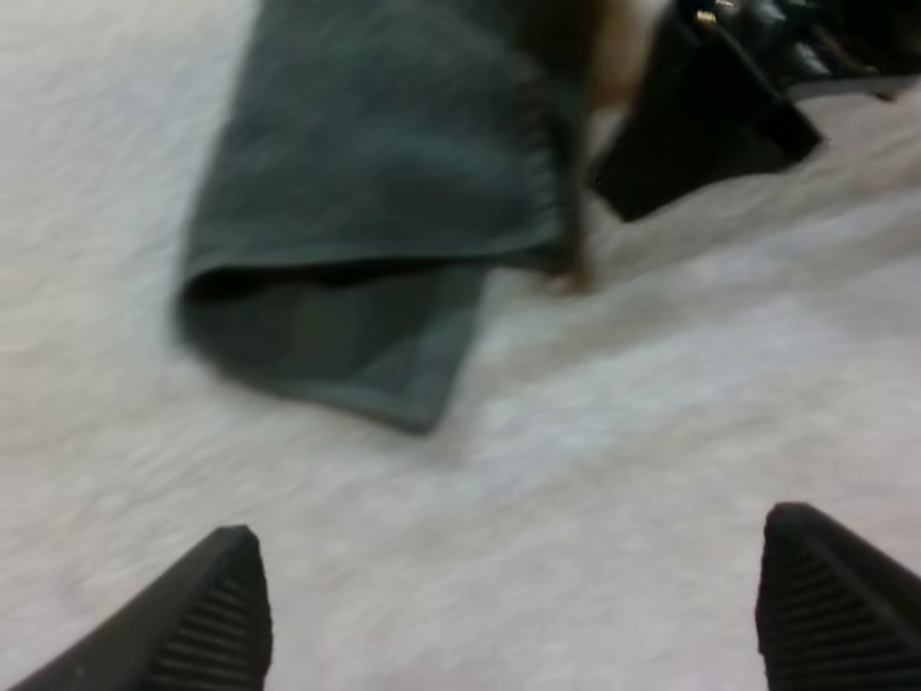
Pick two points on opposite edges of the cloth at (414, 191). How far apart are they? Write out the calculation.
Physical span ≈ 14.5 cm
Edge pixels: (223, 138), (567, 234)
Span in pixels = sqrt((567 - 223)^2 + (234 - 138)^2) = 357 px
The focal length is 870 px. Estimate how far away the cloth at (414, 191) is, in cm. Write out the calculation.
Depth = focal length * physical span / span in pixels = 870 * 14.5 / 357 = 35.3 cm
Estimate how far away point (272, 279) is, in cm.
33.3
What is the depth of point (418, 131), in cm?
36.1
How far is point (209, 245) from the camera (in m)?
0.335
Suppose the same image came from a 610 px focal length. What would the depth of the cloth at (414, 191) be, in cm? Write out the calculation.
Depth = focal length * physical span / span in pixels = 610 * 14.5 / 357 = 24.8 cm
